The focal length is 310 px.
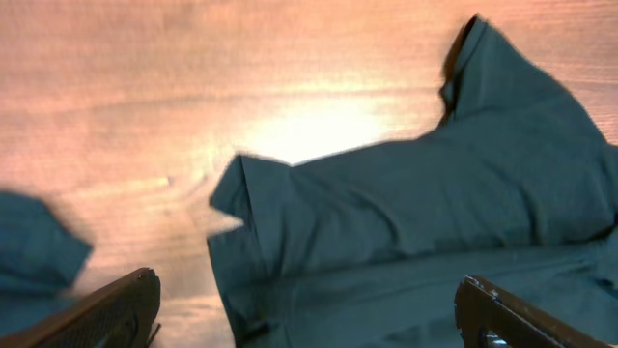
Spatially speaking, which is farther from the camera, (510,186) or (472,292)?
(510,186)

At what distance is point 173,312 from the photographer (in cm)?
30.0

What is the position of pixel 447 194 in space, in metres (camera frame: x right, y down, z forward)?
(0.161, 0.024, 0.368)

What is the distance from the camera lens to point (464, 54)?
1.275 ft

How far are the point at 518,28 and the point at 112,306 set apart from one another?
1.819ft

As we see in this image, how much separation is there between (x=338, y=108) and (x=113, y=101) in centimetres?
24.5

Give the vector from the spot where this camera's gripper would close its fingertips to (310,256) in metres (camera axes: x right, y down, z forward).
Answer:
(0.001, 0.052, 0.232)

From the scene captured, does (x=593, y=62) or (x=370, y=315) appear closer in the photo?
(x=370, y=315)

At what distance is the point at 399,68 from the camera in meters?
0.395

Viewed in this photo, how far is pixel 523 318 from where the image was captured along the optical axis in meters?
0.067

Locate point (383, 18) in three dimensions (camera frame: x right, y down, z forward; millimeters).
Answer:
(96, -202, 405)

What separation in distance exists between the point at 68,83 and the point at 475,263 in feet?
1.547

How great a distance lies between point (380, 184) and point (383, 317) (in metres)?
0.138

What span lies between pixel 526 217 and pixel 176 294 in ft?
1.339

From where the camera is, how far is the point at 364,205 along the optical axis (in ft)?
1.119

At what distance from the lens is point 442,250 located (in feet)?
1.143

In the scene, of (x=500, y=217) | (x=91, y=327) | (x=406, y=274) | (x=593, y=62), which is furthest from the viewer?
(x=593, y=62)

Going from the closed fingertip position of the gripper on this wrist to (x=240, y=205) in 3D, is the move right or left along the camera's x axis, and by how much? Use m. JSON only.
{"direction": "left", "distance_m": 0.072}

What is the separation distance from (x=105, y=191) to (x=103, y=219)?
2.8 centimetres

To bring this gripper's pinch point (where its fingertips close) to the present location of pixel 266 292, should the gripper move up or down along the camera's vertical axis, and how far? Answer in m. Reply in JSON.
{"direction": "down", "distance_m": 0.078}

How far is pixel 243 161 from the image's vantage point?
13.19 inches

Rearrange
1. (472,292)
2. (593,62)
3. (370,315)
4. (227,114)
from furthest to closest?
(593,62) > (227,114) > (370,315) > (472,292)

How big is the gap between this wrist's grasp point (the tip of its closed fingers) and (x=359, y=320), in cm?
22.7

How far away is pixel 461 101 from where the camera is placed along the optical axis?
373mm

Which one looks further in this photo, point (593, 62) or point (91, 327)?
point (593, 62)

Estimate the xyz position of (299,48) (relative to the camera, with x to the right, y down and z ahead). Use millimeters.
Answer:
(-13, -151, 377)

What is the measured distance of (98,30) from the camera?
34.1cm
